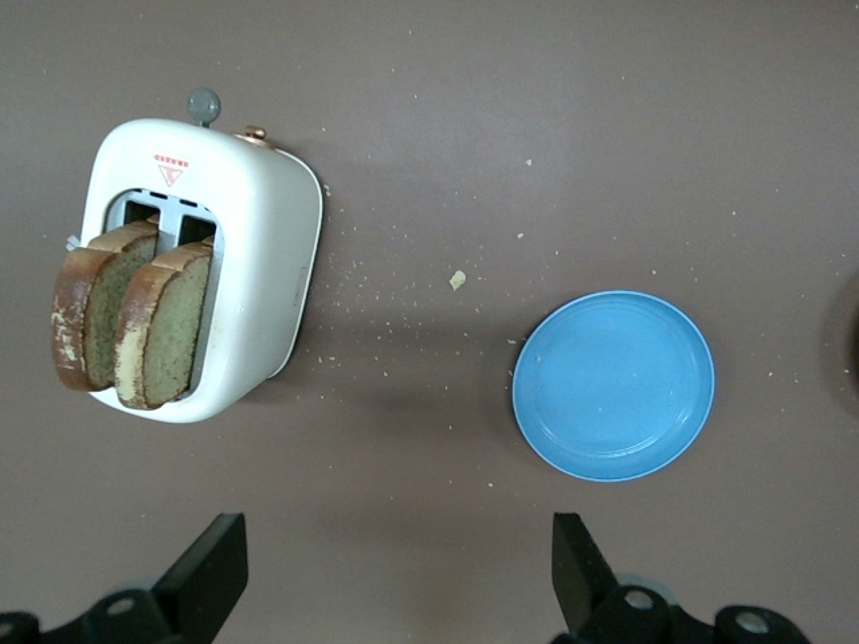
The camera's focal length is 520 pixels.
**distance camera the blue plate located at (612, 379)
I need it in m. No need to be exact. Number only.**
0.53

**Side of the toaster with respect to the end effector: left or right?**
left

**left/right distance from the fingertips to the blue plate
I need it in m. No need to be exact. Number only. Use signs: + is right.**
0.19

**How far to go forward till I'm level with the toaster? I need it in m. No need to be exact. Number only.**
0.20

